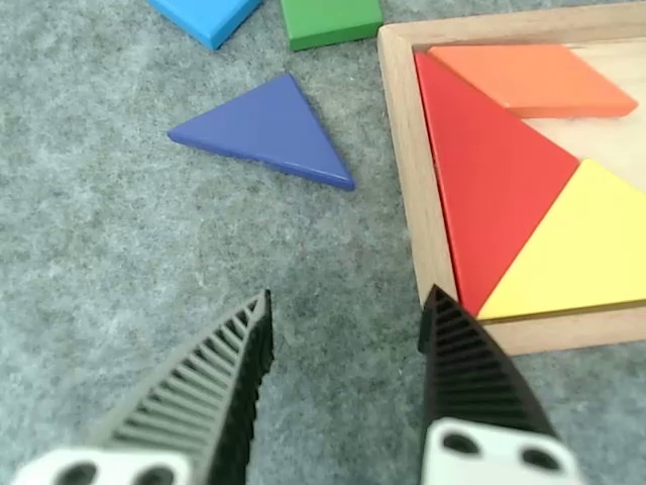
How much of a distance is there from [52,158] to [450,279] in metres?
0.115

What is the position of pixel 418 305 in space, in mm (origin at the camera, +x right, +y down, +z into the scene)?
(28, 18, 122)

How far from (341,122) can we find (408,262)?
0.045 meters

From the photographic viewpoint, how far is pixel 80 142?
0.430ft

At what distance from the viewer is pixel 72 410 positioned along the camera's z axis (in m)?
0.115

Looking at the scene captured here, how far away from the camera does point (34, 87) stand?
5.29 inches

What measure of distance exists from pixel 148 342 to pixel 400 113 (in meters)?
0.093

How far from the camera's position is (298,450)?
112mm

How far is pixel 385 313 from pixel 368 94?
0.213 feet

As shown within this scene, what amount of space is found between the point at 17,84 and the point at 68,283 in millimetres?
63

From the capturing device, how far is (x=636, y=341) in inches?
4.82

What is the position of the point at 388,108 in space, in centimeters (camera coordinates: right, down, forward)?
(2.2, -3.8, 13.6)

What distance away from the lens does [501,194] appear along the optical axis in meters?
0.131

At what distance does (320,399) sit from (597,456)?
72mm

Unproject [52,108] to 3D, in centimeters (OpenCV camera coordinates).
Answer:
(-7.5, -3.7, 13.3)

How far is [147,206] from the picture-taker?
0.417ft

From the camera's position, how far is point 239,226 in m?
0.125

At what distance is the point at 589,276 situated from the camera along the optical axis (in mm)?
127
